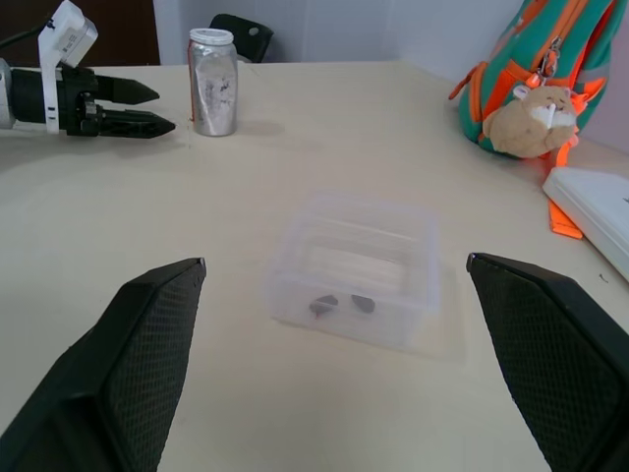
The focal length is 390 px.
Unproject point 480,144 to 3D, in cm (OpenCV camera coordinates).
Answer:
(22.7, -11.9, 52.1)

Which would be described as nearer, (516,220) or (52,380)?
(52,380)

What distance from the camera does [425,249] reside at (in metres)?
0.324

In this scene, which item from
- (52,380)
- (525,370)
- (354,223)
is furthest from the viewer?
(354,223)

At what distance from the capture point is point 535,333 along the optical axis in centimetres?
7.4

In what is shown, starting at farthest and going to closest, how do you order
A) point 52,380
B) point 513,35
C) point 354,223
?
1. point 513,35
2. point 354,223
3. point 52,380

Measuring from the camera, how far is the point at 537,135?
0.425 meters

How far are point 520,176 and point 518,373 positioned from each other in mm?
457

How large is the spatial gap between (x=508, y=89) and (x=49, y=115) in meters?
0.500

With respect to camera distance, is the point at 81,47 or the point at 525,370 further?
the point at 81,47

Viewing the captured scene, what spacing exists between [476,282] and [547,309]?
0.029 m

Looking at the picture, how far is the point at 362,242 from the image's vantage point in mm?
325

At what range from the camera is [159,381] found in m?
0.071

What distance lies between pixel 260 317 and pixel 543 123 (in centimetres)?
37.5

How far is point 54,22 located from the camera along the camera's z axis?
0.335 m

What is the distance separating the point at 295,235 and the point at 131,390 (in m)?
0.261

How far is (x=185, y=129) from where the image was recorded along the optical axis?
0.463m

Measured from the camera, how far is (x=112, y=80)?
39.6 centimetres

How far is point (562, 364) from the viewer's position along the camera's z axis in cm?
6.7

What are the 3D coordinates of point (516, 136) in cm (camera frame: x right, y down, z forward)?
(23.0, -10.8, 43.4)

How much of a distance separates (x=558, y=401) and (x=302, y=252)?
24.4cm

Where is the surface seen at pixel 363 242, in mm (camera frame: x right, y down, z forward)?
(44, 8, 325)
